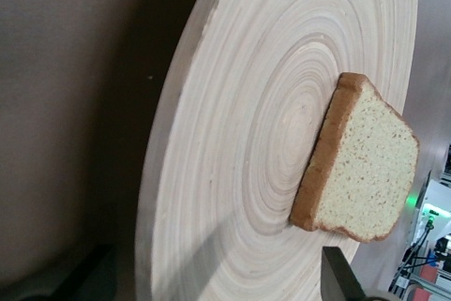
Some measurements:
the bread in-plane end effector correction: 0.098 m right; 0.008 m up.
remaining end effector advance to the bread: 0.111 m.
